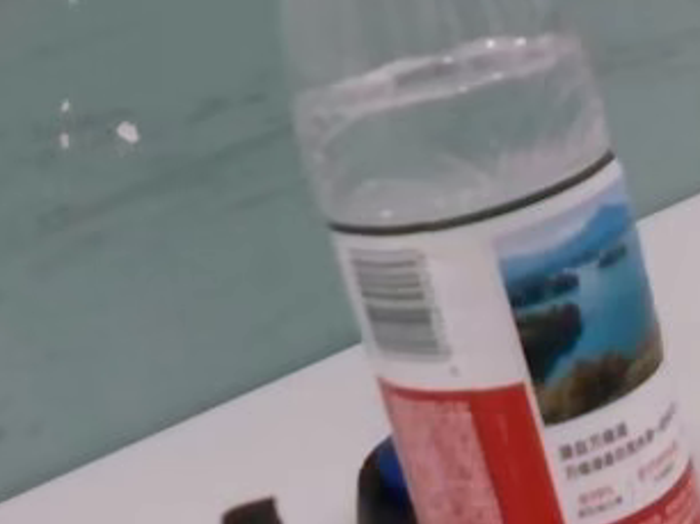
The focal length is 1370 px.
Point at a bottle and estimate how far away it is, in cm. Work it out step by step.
Pixel: (447, 104)
Edges: (319, 203), (603, 115)
Size in the image = sqrt((603 - 319)^2 + (203 - 115)^2) = 297 px
Actual size: about 6.2 cm
Depth = focal length * actual size / size in the image = 1370 * 6.2 / 297 = 28.6 cm
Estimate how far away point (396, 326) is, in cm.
29.1
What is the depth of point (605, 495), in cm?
28.5
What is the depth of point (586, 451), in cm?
28.4
